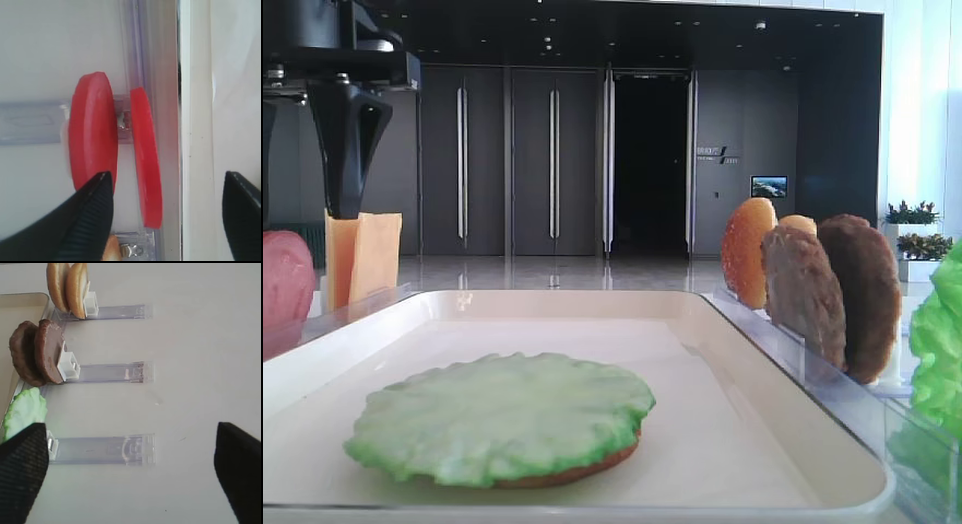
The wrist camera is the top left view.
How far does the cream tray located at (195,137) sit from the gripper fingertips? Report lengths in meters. Around 0.096 m
